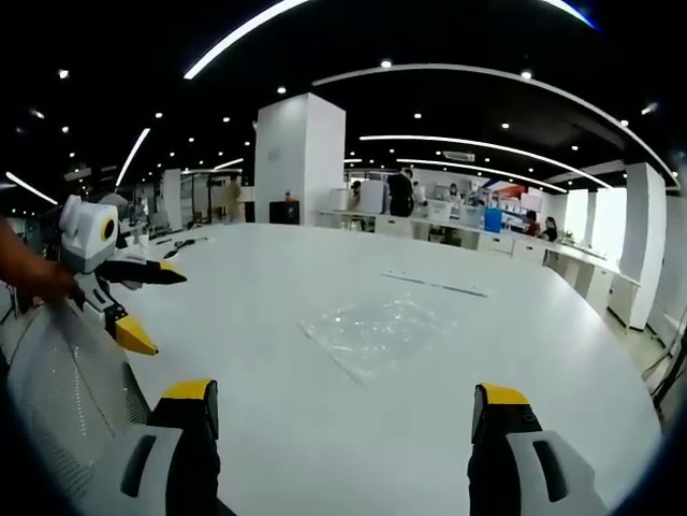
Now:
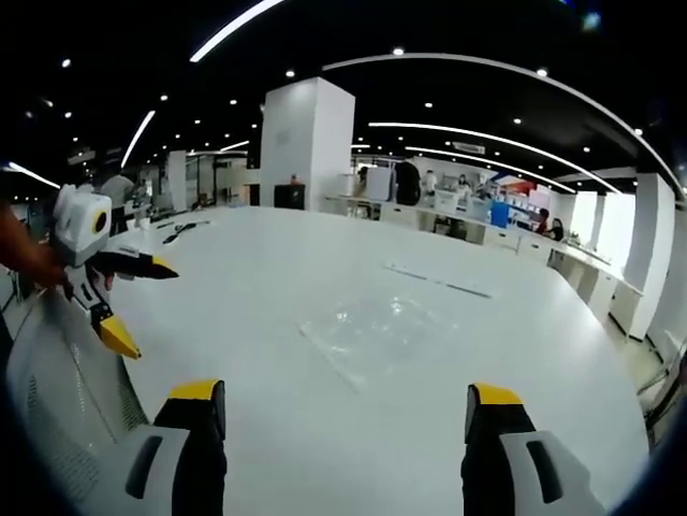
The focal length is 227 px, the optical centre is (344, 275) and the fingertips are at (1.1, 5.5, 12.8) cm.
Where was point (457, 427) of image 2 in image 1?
[464, 420]
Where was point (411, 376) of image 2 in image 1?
[415, 372]
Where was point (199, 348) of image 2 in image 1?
[205, 351]
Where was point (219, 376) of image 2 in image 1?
[213, 377]
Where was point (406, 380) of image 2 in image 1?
[410, 375]
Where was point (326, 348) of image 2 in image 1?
[330, 348]
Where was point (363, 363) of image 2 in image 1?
[368, 361]
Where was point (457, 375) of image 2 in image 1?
[461, 372]
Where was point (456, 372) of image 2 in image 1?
[460, 368]
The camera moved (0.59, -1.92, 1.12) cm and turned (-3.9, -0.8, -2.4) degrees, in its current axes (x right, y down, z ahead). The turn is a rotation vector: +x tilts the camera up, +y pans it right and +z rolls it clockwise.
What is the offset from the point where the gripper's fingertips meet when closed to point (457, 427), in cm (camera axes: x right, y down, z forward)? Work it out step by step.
In image 1: (464, 420)
Lens distortion: too large to triangulate
Depth by eye ≈ 18.2 cm
Right of the camera ≈ 12.3 cm
Down from the camera ≈ 16.4 cm
From the fingertips = (right, down, depth) − fingertips = (12.3, 16.4, 18.2) − (1.1, 5.5, 12.8) = (11.2, 10.9, 5.4) cm
Between the fingers? no
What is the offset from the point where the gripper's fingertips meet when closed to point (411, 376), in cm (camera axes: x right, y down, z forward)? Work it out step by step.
In image 1: (415, 372)
Lens distortion: too large to triangulate
Depth by eye ≈ 25.7 cm
Right of the camera ≈ 8.5 cm
Down from the camera ≈ 12.8 cm
From the fingertips = (right, down, depth) − fingertips = (8.5, 12.8, 25.7) − (1.1, 5.5, 12.8) = (7.4, 7.3, 12.9) cm
Between the fingers? no
